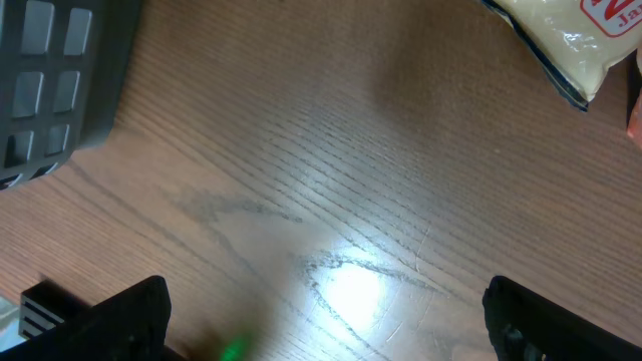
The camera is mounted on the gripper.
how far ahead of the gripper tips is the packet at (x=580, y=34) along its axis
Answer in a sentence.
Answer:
It's 7.4 centimeters.
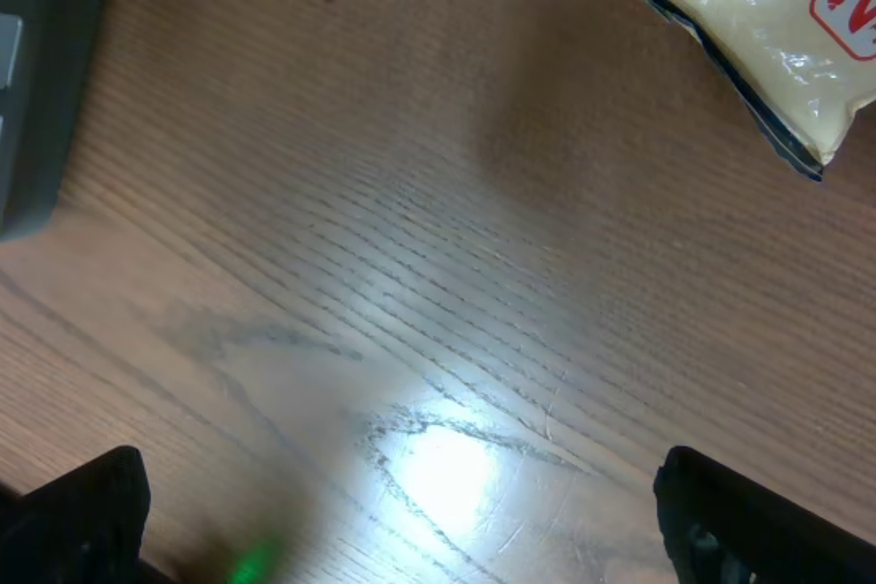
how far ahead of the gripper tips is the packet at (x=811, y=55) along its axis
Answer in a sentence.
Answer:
It's 7.4 centimeters.
